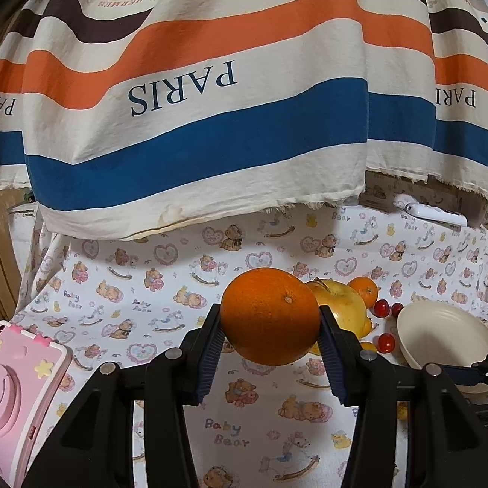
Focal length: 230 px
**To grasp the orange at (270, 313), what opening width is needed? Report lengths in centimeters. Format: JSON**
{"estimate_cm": 4.6}

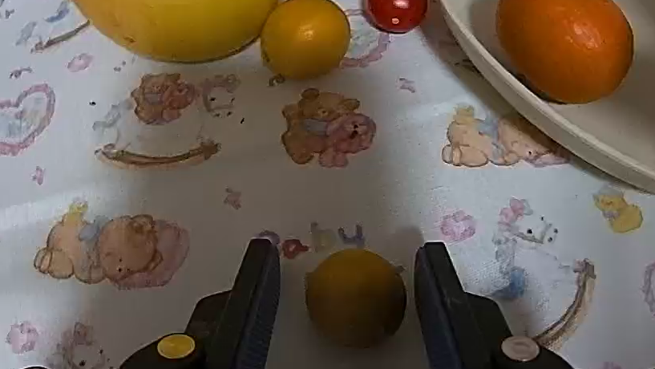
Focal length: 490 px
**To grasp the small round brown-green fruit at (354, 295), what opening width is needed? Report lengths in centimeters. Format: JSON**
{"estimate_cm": 2.4}

